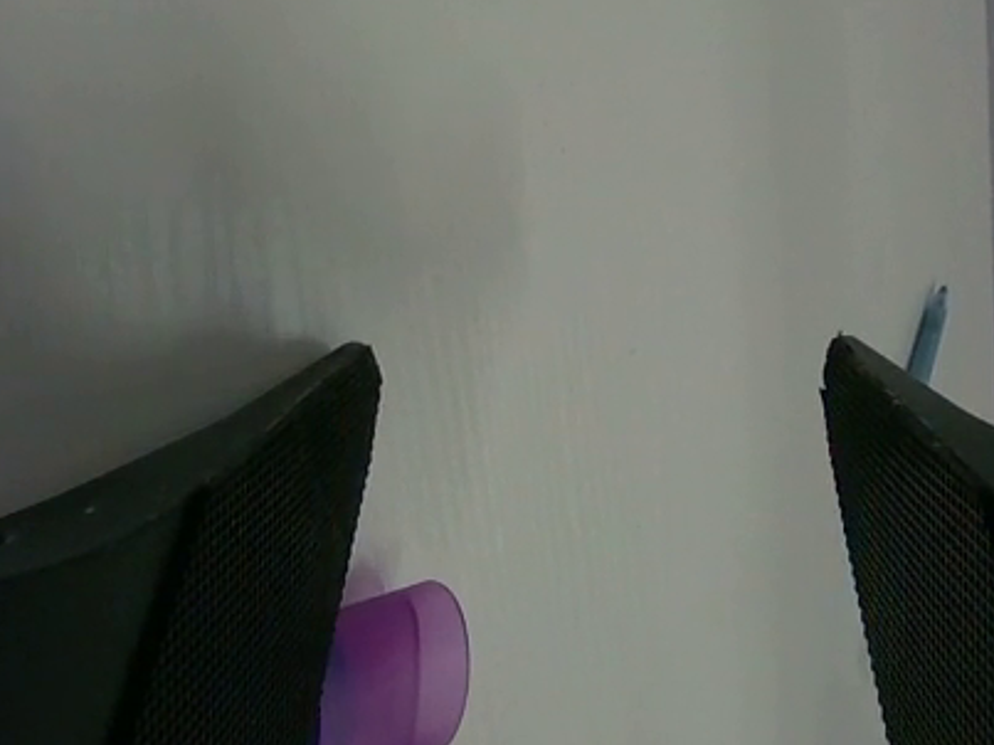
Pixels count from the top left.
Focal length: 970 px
### If the two objects were actually the same size, which would look bigger in the image, the purple cap at (390, 687) or the thin blue pen at (928, 331)?
the purple cap

### At a constant speed, which of the thin blue pen at (928, 331) or the purple cap at (390, 687) would the camera reach sooner if heading straight for it?
the purple cap

### With a barrier placed midway between the thin blue pen at (928, 331) and the purple cap at (390, 687), which side of it in the image, left or right, would the arm reach to grab the thin blue pen at (928, 331)?
right

### If a person described the purple cap at (390, 687) as being to the left of the thin blue pen at (928, 331) here, did they get it right?
yes

